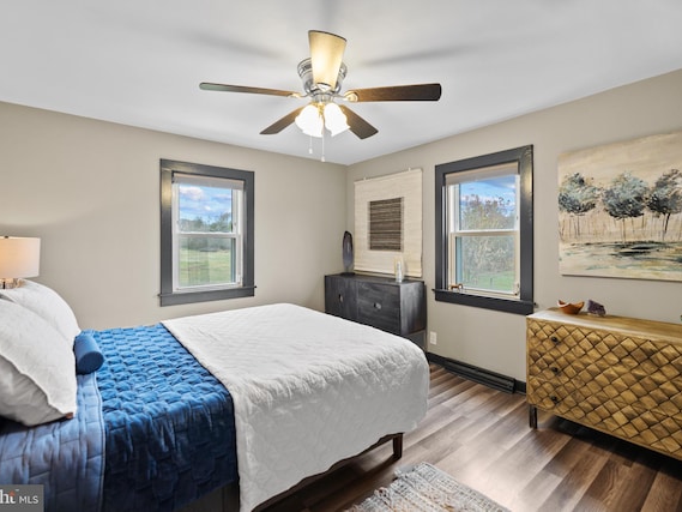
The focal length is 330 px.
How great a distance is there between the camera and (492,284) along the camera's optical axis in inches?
130

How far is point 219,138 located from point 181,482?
10.4ft

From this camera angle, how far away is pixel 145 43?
1906mm

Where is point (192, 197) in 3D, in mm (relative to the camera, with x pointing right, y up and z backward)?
(-1604, 635, -3628)

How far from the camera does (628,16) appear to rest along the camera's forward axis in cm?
167

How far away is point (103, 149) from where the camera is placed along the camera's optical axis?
305cm

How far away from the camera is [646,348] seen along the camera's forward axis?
6.31 ft

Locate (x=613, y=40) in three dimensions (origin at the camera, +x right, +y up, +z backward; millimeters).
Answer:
(1525, 1209, -1861)

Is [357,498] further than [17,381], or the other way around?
[357,498]

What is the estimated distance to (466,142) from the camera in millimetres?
3379

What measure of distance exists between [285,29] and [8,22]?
4.61 ft

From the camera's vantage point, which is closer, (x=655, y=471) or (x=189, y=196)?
(x=655, y=471)

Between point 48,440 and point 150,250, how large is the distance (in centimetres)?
247

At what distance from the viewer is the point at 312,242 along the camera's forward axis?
4468mm

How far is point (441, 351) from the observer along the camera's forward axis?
11.9 feet

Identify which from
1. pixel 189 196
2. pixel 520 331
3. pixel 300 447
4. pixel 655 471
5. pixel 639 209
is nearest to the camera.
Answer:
pixel 300 447

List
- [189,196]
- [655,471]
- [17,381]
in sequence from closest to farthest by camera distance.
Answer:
1. [17,381]
2. [655,471]
3. [189,196]

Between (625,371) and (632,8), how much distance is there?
1.96 metres

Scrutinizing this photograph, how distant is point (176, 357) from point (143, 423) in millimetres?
684

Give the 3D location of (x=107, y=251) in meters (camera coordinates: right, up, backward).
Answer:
(-2.15, 0.04, -3.10)

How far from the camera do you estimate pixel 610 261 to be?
2451mm

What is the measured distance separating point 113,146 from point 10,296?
1.88 meters
